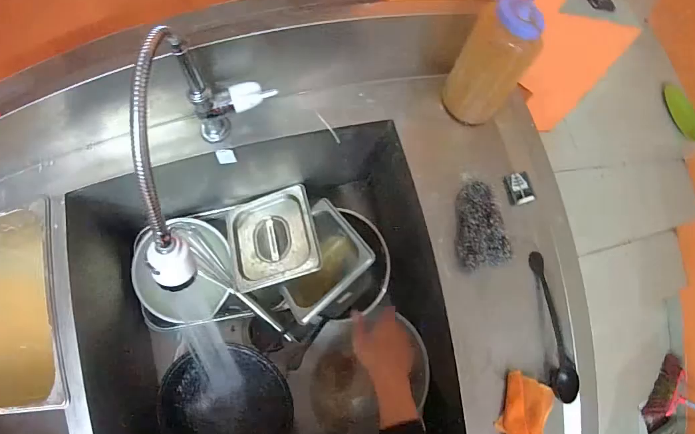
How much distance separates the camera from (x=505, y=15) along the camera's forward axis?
0.40m

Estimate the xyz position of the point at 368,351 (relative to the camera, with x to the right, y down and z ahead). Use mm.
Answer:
(29, 159, 473)

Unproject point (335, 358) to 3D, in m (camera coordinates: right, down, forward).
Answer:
(-0.018, 0.265, 0.739)

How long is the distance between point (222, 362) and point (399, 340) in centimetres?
36.2

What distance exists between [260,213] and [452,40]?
0.46m

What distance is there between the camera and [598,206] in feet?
3.98

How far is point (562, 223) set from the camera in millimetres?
549

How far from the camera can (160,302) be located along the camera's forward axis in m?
0.67

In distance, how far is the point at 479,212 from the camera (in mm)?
532

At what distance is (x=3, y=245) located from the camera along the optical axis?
62.2 cm

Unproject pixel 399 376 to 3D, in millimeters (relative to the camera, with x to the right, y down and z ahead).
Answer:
(67, 181, 449)

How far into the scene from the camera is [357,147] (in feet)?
2.26

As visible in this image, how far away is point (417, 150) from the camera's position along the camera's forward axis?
1.936 ft

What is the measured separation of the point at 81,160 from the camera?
52.1 centimetres

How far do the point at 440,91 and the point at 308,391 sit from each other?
0.57 metres
